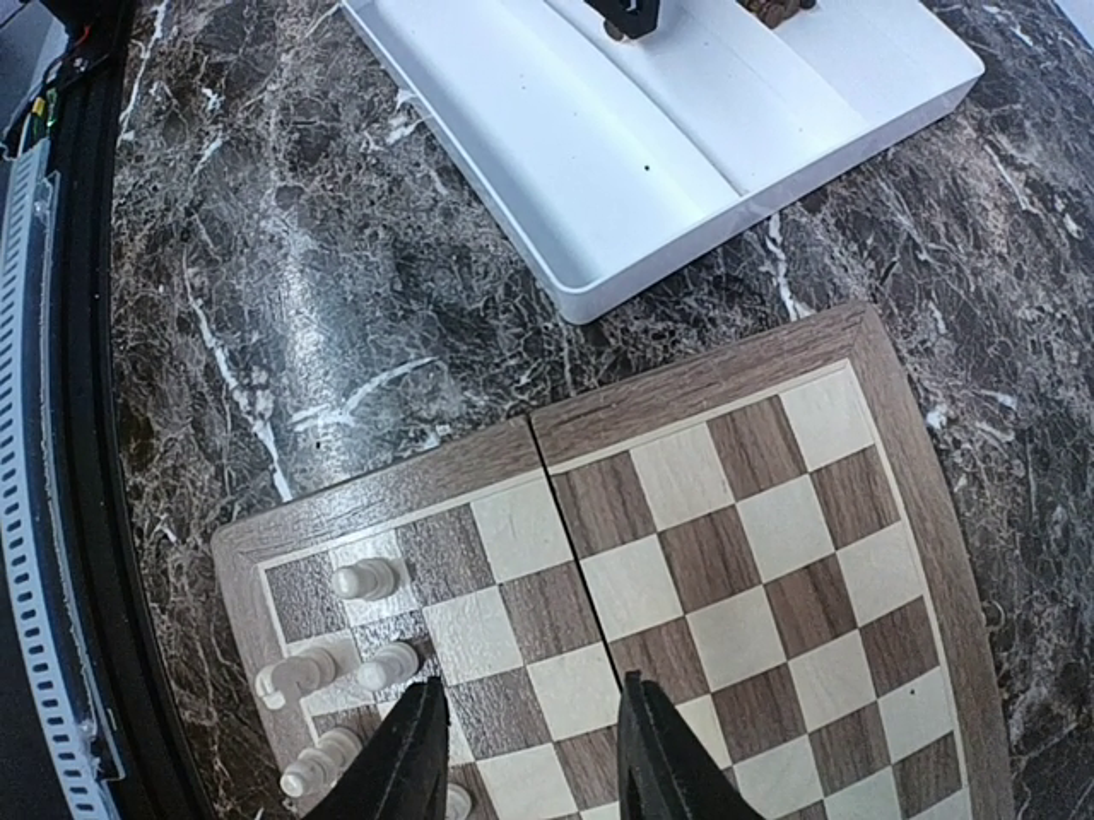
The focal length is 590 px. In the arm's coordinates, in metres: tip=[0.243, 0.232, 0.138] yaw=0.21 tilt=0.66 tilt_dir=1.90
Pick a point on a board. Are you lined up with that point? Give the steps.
Board: at (708, 525)
Where the gripper would land if lowered straight down: (562, 623)
Error right in the picture ≈ 0.051 m
Error up in the picture ≈ 0.033 m
Picture right, in the arm's axes = (cos(yaw), sin(yaw)) = (cos(0.21), sin(0.21)) = (0.978, 0.208)
Picture up, in the arm's axes = (-sin(yaw), cos(yaw)) = (-0.208, 0.978)
Move = error right × picture right + error up × picture up = 0.051 × (0.978, 0.208) + 0.033 × (-0.208, 0.978) = (0.043, 0.043) m
Goal = tip + move = (0.243, 0.232) + (0.043, 0.043) = (0.286, 0.275) m
Distance to move = √(0.043² + 0.043²) = 0.061 m
Lined up (within 0.02 m)? 0.061 ≥ 0.02, so no
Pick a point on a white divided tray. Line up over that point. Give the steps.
White divided tray: at (621, 158)
Where the gripper would land if lowered straight down: (562, 623)
Error right in the picture ≈ 0.029 m
Error up in the picture ≈ 0.196 m
Picture right, in the arm's axes = (cos(yaw), sin(yaw)) = (cos(0.21), sin(0.21)) = (0.978, 0.208)
Picture up, in the arm's axes = (-sin(yaw), cos(yaw)) = (-0.208, 0.978)
Move = error right × picture right + error up × picture up = 0.029 × (0.978, 0.208) + 0.196 × (-0.208, 0.978) = (-0.012, 0.198) m
Goal = tip + move = (0.243, 0.232) + (-0.012, 0.198) = (0.231, 0.430) m
Distance to move = √((-0.012)² + 0.198²) = 0.198 m
Lined up before the move (within 0.02 m)? 0.198 ≥ 0.02, so no
